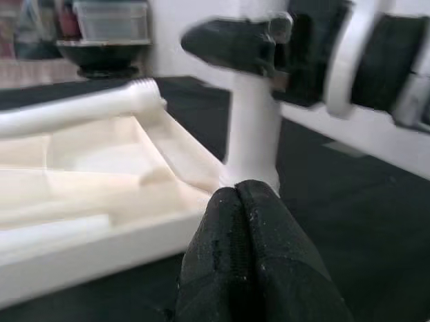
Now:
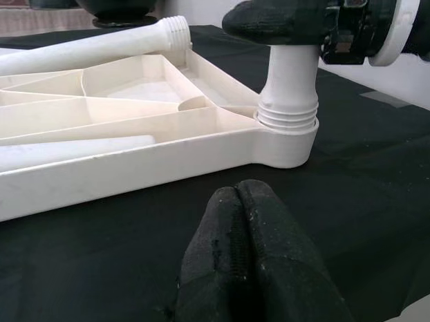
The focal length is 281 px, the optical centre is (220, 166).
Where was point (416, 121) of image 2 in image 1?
[371, 172]
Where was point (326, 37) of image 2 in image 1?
moved
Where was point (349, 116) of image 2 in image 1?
[309, 169]
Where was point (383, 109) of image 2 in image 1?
[342, 160]
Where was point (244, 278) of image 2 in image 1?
on the gripper
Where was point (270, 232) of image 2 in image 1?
on the gripper
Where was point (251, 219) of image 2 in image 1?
on the gripper
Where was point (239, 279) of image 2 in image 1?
on the gripper
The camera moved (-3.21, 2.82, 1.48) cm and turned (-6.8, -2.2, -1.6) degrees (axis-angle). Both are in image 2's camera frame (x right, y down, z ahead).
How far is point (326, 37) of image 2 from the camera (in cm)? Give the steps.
Match in image 1: it moved, so can't triangulate
Depth ≈ 18.4 cm
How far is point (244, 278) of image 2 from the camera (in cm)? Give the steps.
Match in image 1: it moves with the camera, so can't triangulate
Depth ≈ 6.0 cm
